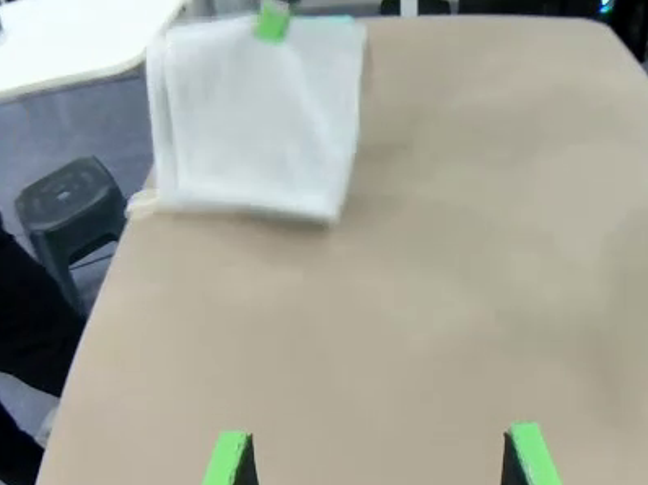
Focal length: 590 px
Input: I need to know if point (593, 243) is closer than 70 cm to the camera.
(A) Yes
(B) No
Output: (A) Yes
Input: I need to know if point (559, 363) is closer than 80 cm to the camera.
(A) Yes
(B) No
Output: (A) Yes
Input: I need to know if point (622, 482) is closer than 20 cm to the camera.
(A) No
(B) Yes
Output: (A) No
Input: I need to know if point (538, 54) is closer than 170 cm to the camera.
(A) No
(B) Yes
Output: (B) Yes
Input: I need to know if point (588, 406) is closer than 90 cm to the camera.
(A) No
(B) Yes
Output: (B) Yes
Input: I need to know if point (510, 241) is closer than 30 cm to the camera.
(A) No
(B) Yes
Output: (A) No
